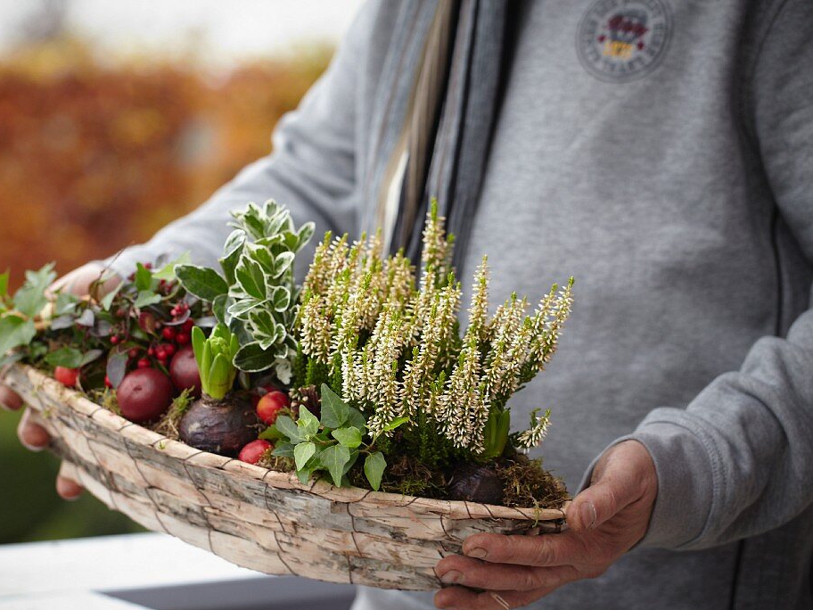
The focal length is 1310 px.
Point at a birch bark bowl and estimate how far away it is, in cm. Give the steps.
Position in the image: (262, 501)
Endpoints: (3, 380), (560, 529)
Size in pixels = sqrt((560 - 3)**2 + (529 - 380)**2) = 577 px
Physical size ~ 45.0 cm
Depth = focal length * physical size / size in pixels = 1310 * 45.0 / 577 = 102.2 cm
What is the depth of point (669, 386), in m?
1.222
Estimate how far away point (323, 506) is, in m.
0.983
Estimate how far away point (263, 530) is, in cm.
102.5
